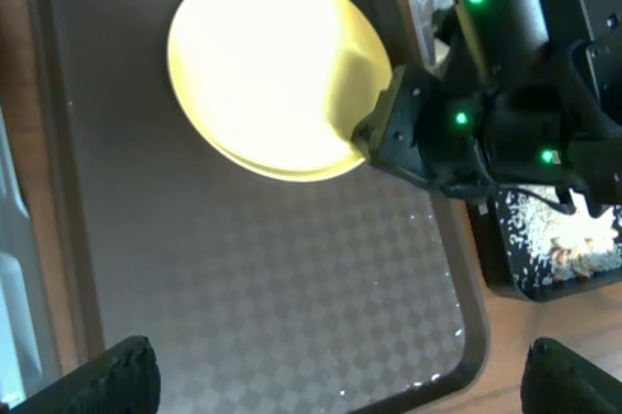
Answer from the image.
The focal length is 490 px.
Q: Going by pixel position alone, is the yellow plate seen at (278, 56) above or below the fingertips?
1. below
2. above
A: 2.
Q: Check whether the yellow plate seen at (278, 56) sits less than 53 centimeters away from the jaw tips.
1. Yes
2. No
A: 1.
